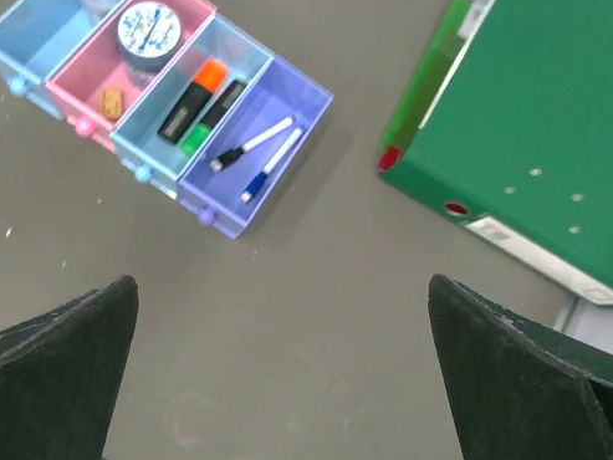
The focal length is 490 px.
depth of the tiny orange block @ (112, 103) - 51.0 centimeters
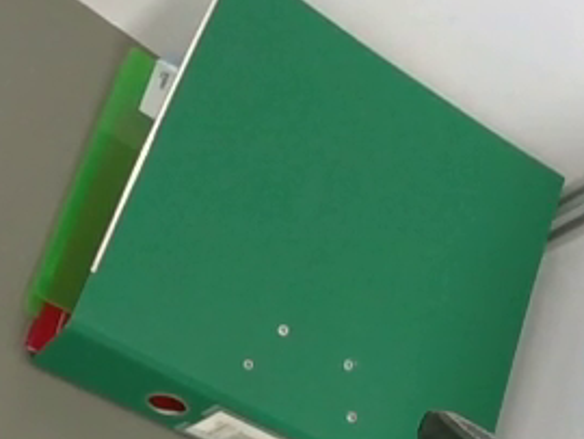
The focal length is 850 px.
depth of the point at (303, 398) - 54.4 centimeters
